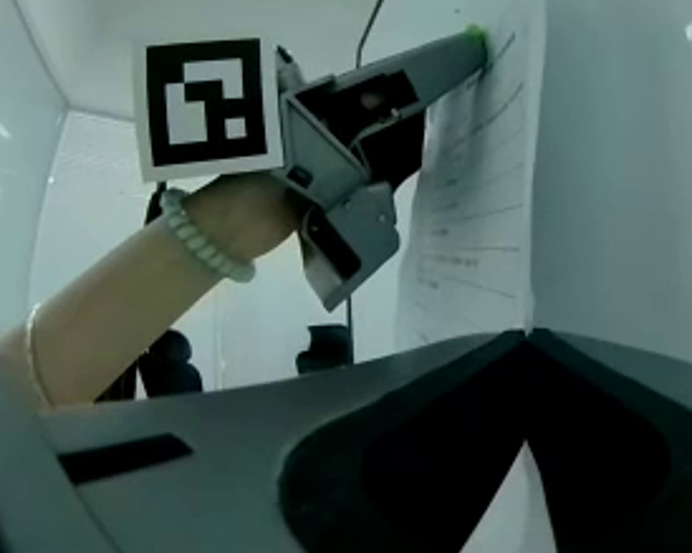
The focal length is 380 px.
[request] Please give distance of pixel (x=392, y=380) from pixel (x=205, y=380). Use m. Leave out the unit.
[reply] 2.72
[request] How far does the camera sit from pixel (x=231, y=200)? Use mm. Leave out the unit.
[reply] 204
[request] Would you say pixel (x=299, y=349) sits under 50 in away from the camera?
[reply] No
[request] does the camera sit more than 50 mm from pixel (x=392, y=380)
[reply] Yes
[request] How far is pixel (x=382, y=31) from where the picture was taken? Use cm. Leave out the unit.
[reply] 50
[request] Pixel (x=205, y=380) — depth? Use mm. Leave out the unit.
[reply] 2595
